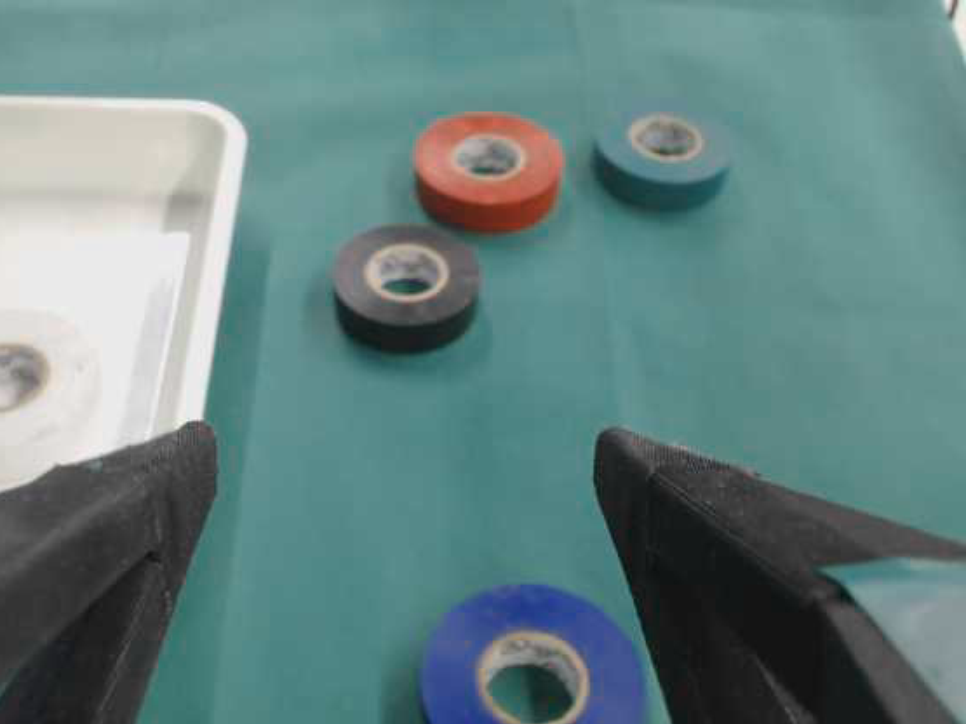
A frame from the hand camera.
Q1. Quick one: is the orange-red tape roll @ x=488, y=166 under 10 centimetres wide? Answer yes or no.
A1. yes

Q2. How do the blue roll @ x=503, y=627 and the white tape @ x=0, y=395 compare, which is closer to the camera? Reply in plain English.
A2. It looks like the blue roll is nearer.

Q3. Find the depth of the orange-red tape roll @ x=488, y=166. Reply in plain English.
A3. 56.6 centimetres, roughly.

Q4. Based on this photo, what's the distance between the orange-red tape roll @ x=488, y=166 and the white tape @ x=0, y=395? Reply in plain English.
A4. The distance is about 26.6 centimetres.

